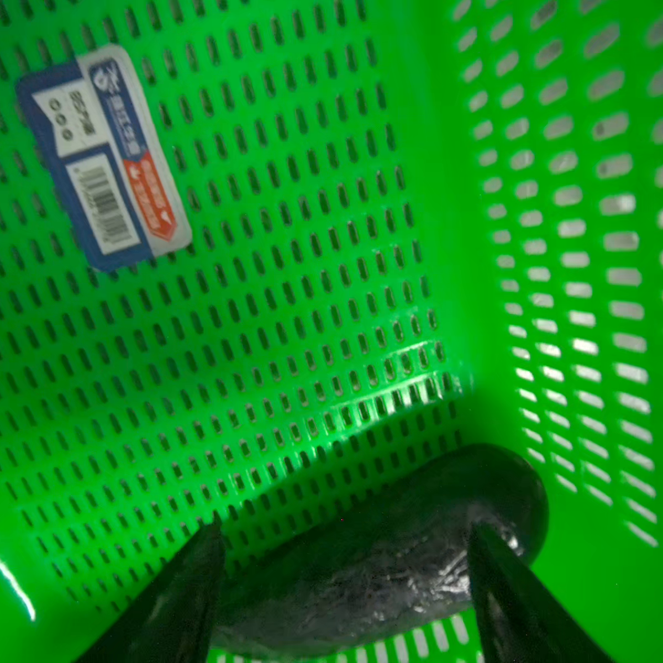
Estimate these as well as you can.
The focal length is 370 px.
<question>Which side edge, right or left, could the green basket @ (546, 224) reach with the shorter sideways trip?</question>
<answer>right</answer>
<question>If a hook dragged the green basket @ (546, 224) horizontally until it lined up with the picture's centre, would it move left or right?</question>
<answer>left</answer>
